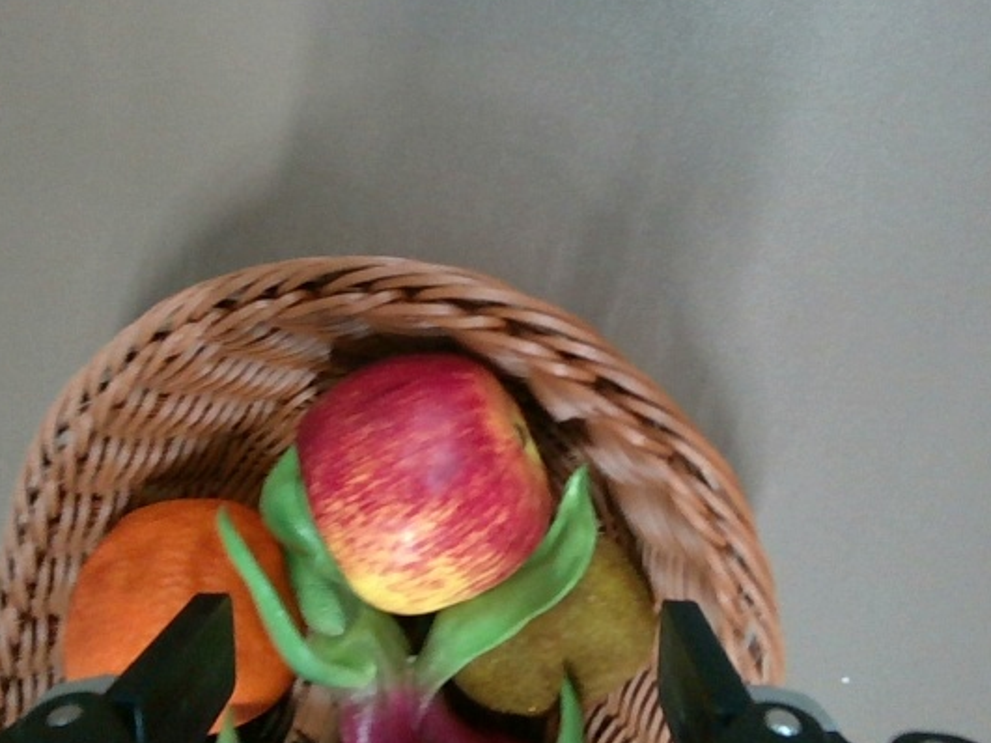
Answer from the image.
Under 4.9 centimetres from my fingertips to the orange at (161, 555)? No.
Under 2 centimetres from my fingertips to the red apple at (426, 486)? No.
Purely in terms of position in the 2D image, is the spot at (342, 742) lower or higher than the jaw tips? Lower.
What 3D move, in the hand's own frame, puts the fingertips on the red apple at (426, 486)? Left 0.6 centimetres, up 3.2 centimetres, forward 2.1 centimetres.
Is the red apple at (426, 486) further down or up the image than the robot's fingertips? Up.
